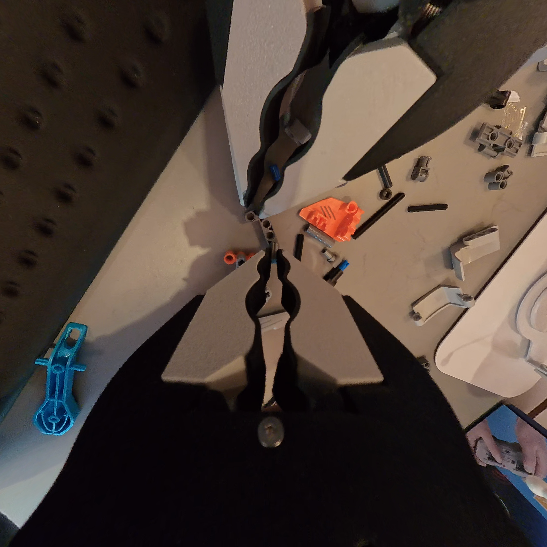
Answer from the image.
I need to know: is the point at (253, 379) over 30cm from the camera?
nope
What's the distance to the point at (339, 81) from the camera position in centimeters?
The depth is 7.3cm.
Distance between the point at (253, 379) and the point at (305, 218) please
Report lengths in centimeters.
That's roughly 14.3cm.
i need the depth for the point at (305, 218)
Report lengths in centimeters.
About 16.0cm from the camera.
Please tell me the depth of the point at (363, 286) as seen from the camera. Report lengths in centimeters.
Its depth is about 19.2cm.
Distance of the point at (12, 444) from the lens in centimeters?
Close to 18.4cm.
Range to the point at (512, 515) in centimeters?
About 22.6cm from the camera.
